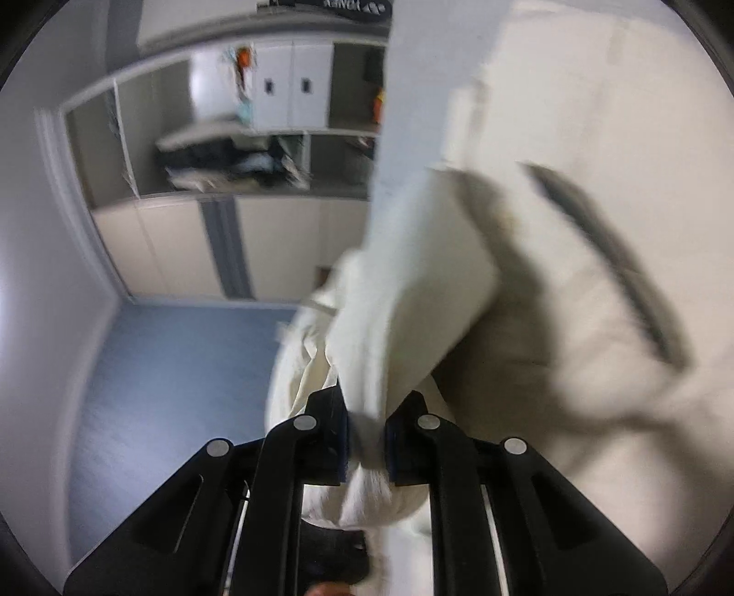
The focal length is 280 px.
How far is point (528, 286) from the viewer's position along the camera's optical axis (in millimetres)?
138

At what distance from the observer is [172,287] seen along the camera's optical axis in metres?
1.935

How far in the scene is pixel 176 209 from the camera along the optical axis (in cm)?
143.6

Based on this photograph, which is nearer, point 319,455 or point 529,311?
point 319,455

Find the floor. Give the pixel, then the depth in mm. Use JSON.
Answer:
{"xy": [175, 367], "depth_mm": 1694}

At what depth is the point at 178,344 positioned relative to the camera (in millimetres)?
1813

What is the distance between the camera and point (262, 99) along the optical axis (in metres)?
1.107

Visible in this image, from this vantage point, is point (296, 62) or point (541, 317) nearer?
point (541, 317)

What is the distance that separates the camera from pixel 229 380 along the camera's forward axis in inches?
67.51

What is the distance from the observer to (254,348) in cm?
190.7

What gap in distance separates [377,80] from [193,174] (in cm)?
127.9

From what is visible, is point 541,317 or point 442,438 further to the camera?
point 541,317

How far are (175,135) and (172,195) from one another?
0.404 m

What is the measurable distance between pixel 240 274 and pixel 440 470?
6.811 feet

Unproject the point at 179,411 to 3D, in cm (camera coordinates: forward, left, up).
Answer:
(149.6, 126.0, -76.1)

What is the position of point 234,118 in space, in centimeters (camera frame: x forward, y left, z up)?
(137.1, 83.0, 113.6)

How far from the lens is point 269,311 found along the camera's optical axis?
6.999ft

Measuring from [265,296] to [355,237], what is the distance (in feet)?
2.896
